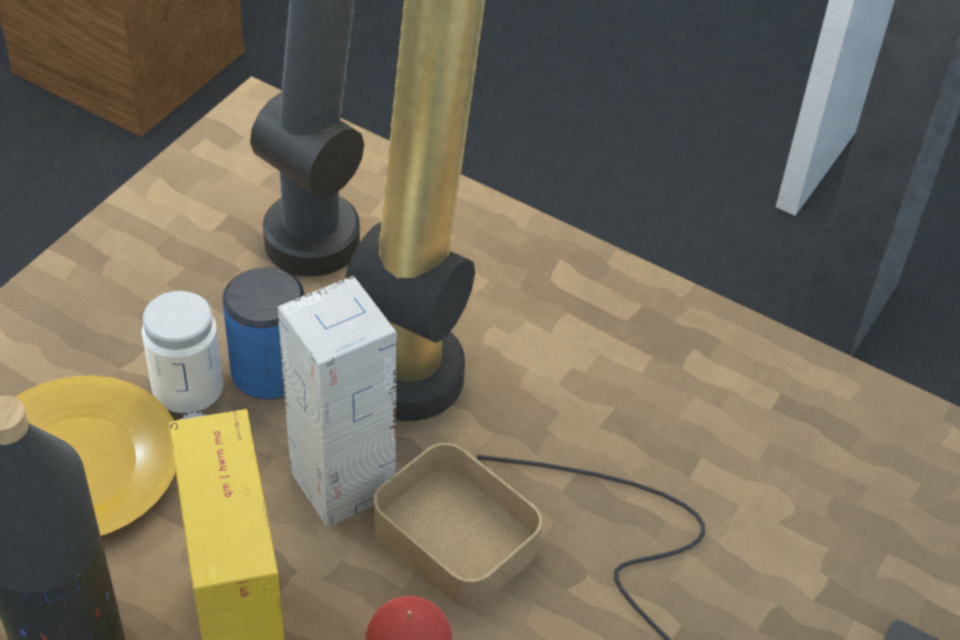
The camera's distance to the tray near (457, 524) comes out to 1.4m.
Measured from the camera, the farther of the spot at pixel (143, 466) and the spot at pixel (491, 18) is the spot at pixel (491, 18).
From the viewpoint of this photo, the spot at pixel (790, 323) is 2.5m away.
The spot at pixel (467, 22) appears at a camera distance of 1.2m.
